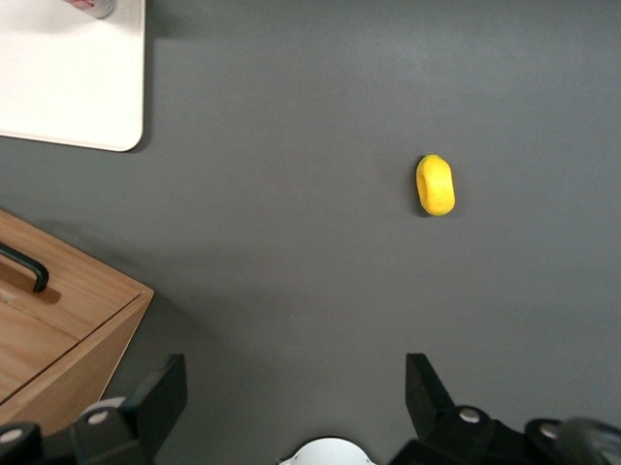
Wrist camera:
**Question:** Please tell me the depth of point 32,213 as seen from the camera.
**Answer:** ~55.6 centimeters

**Question:** For point 489,438 and point 310,299, which is farther from the camera?
**Answer:** point 310,299

**Question:** Estimate the distance from the camera to point 579,63.
**Answer:** ~50.7 centimeters

**Question:** Tell me the distance from the viewpoint to point 245,245.
**Answer:** ~56.9 centimeters

